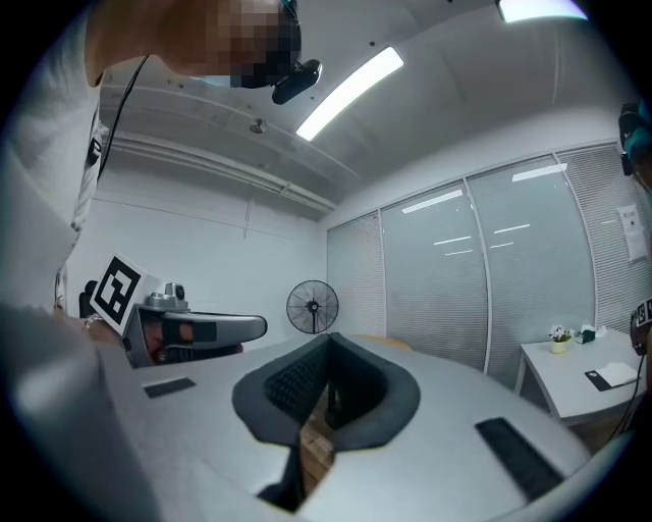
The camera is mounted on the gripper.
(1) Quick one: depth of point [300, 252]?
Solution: approx. 2.60 meters
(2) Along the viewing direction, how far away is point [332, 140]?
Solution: approx. 2.16 meters
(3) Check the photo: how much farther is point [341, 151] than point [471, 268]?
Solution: approx. 1.27 meters
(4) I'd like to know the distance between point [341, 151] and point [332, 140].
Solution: approx. 0.28 meters
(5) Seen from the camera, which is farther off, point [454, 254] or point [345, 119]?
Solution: point [345, 119]
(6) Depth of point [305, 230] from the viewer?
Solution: approx. 2.76 meters
